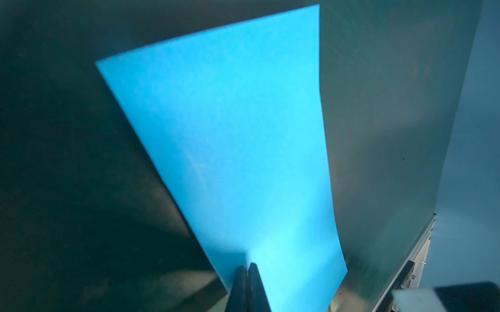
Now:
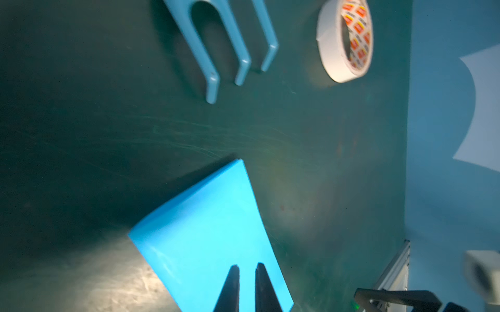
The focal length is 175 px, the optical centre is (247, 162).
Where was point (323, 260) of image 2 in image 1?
[373, 220]
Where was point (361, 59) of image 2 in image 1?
out of view
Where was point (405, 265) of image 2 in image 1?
[428, 239]
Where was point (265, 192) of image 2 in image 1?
[333, 101]
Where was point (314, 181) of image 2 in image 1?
[384, 108]
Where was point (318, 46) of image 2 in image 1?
out of view
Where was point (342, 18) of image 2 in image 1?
out of view
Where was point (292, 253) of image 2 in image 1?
[349, 204]
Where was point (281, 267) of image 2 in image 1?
[335, 220]
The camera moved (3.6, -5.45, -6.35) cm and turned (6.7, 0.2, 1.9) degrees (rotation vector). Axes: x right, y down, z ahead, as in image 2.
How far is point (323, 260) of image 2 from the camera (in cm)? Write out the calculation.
Same point in image 1: (373, 220)
Lens distortion: small, but non-square pixels can throw off triangulation
Estimated depth ~ 25.7 cm
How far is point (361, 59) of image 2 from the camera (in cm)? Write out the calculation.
Same point in image 1: out of view, so can't triangulate
Estimated depth ~ 23.2 cm
